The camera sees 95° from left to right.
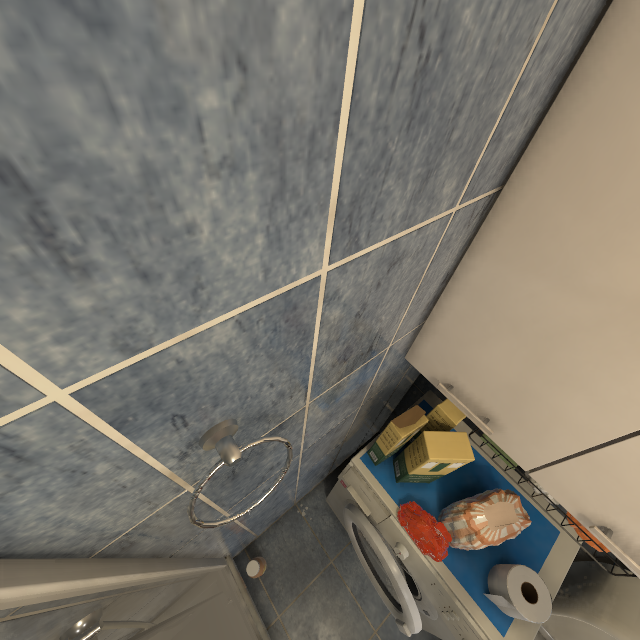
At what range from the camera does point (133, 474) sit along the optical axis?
32.5 cm

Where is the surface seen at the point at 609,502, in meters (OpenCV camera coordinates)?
(0.522, 0.329, 0.529)

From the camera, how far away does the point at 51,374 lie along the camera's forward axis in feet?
0.60

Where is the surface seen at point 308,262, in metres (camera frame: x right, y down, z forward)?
(-0.011, -0.054, 0.273)

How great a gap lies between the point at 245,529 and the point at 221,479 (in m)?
0.76

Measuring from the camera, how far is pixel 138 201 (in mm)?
150

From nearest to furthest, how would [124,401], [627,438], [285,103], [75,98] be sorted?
[75,98], [285,103], [124,401], [627,438]

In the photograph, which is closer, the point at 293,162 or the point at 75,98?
the point at 75,98

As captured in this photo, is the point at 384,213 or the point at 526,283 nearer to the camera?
the point at 384,213

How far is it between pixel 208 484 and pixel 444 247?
0.56 meters

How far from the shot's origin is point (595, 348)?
43.9 centimetres

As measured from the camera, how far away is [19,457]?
210 mm

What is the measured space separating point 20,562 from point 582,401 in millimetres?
763

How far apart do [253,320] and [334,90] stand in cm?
18.6

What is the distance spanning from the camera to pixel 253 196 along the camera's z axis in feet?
0.62

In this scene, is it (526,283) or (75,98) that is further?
(526,283)

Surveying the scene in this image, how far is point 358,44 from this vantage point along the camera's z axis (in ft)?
0.56

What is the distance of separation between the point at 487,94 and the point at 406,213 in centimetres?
12.3

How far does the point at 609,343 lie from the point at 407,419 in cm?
44.4

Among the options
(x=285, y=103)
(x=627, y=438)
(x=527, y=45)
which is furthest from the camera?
(x=627, y=438)

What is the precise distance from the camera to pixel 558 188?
391 mm

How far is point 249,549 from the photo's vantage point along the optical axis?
4.811 feet

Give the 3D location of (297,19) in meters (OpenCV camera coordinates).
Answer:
(-0.011, -0.146, 0.142)
